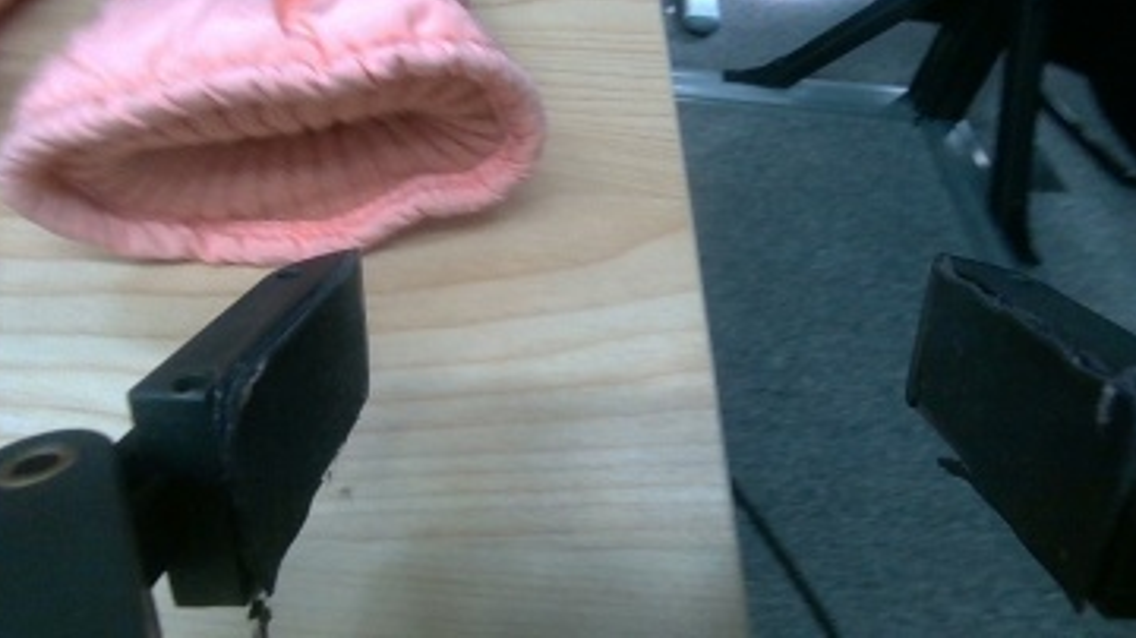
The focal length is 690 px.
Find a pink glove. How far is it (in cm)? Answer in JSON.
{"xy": [285, 108], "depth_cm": 12.4}
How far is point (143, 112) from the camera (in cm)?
11.8
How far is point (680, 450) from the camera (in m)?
0.129
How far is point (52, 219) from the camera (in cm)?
13.0
